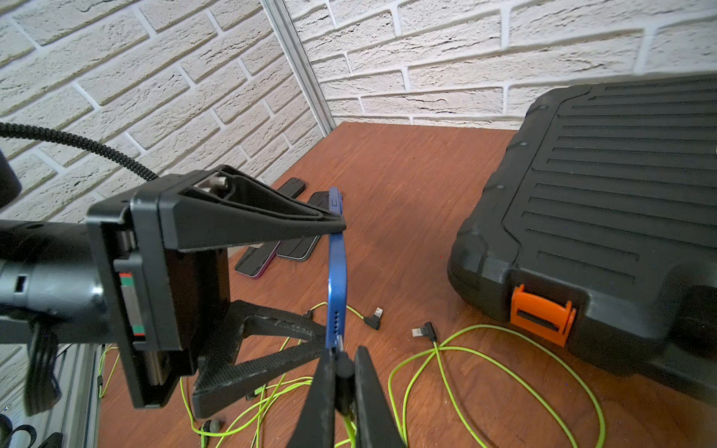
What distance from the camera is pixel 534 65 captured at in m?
0.339

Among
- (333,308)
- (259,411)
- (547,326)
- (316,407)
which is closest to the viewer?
(316,407)

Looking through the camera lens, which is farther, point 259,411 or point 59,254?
point 259,411

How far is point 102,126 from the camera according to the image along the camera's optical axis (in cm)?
46.1

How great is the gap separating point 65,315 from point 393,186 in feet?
1.273

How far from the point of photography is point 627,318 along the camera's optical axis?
0.142 metres

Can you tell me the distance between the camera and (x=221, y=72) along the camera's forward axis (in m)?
0.562

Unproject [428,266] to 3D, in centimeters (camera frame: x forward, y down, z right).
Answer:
(29.7, 5.1, 9.7)

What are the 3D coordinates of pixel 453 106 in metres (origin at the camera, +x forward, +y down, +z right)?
(0.457, -0.192, 0.196)

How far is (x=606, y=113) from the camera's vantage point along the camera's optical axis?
0.238 meters

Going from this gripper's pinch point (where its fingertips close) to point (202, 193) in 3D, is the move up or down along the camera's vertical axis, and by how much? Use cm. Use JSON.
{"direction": "up", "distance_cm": 6.1}

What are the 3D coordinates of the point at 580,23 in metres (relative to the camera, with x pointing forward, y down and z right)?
(0.285, -0.207, 0.266)

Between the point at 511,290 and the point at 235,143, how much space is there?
61.8cm

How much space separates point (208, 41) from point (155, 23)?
0.293ft

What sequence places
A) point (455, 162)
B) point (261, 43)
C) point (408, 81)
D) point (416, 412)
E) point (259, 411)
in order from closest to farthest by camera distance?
point (416, 412) → point (259, 411) → point (455, 162) → point (408, 81) → point (261, 43)

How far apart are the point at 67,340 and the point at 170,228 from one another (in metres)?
0.069

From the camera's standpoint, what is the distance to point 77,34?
0.419m

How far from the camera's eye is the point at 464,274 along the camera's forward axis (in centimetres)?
20.9

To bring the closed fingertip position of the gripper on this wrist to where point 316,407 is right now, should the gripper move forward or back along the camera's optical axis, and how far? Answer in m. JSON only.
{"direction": "back", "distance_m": 0.033}

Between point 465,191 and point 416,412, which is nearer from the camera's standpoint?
point 416,412

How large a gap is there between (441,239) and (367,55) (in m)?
0.406

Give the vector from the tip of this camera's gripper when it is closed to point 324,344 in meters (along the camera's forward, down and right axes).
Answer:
(0.061, 0.022, -0.014)

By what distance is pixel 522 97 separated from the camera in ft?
1.220

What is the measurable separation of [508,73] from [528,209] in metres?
0.265

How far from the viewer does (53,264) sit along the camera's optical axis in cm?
10.6

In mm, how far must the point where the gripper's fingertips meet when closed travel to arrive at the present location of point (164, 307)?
83

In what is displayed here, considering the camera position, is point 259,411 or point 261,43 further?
point 261,43
